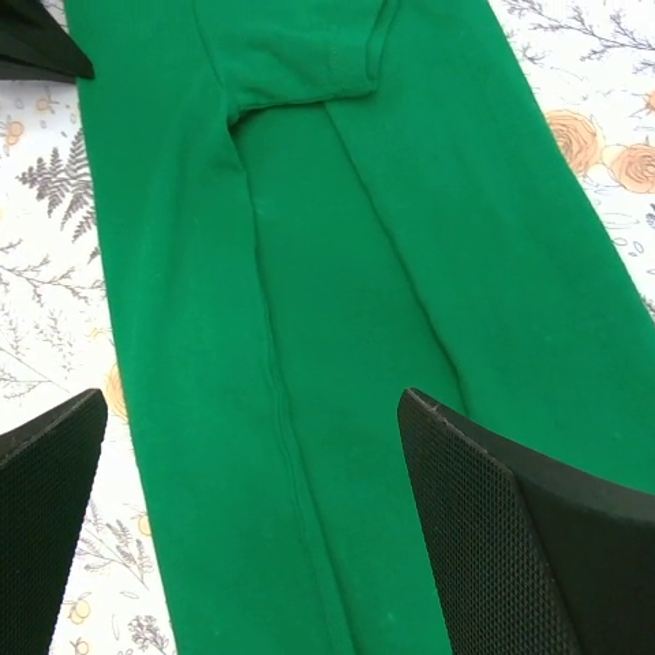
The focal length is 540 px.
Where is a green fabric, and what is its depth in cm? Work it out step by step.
Location: (332, 249)
Opposite edges: (117, 348), (623, 272)
Size in the image = sqrt((623 - 117)^2 + (348 - 272)^2) = 512 px
True size ≈ 26.7 cm
Depth = focal length * true size / size in the image = 540 * 26.7 / 512 = 28.2 cm
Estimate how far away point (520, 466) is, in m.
0.090
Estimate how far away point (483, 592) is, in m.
0.095
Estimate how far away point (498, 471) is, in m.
0.089
